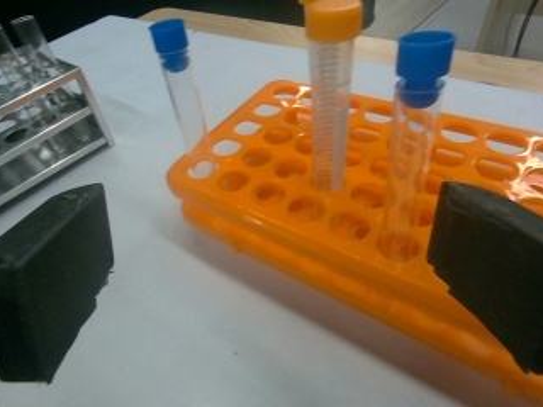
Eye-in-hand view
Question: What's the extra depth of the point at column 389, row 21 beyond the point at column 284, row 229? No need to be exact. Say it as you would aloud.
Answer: One thousand nine hundred seven millimetres.

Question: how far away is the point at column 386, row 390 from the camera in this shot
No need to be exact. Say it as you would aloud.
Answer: One hundred sixty-six millimetres.

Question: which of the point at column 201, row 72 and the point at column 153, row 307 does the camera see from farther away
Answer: The point at column 201, row 72.

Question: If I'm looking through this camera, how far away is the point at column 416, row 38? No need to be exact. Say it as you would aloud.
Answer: One hundred fourteen millimetres.

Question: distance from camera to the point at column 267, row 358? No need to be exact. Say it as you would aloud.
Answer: One hundred seventy-nine millimetres.

